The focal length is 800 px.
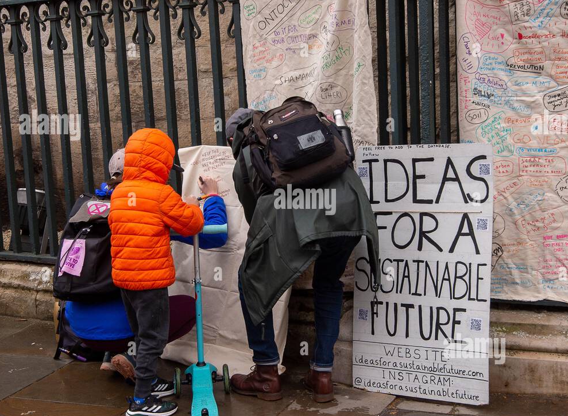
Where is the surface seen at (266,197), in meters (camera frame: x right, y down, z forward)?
(-0.10, -0.06, 4.48)

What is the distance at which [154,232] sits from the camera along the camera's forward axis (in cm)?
442

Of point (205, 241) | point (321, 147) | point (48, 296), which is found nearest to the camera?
point (321, 147)

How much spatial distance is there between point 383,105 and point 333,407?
6.44ft

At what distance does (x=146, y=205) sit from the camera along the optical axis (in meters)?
4.40

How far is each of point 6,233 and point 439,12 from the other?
5228mm

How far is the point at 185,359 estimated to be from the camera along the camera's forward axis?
5388 mm

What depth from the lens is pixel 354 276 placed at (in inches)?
198

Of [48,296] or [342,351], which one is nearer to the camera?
[342,351]

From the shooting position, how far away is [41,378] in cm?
530

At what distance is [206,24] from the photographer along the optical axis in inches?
297

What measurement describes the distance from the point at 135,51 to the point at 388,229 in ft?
13.3

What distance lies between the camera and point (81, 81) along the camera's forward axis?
6.08 meters

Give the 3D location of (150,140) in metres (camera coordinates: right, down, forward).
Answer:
(-0.74, -0.37, 4.48)

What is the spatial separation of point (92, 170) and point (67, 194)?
29 centimetres

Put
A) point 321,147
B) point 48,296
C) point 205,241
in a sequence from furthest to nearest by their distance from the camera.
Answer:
point 48,296 → point 205,241 → point 321,147

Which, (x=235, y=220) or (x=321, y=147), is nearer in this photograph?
(x=321, y=147)

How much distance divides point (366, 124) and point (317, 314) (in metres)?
1.21

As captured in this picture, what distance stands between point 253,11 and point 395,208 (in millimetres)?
1577

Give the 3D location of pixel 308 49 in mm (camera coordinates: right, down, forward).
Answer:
(152, -997, 5089)

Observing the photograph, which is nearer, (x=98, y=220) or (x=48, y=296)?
(x=98, y=220)

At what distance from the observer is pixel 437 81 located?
660cm

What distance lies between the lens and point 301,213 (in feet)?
14.3
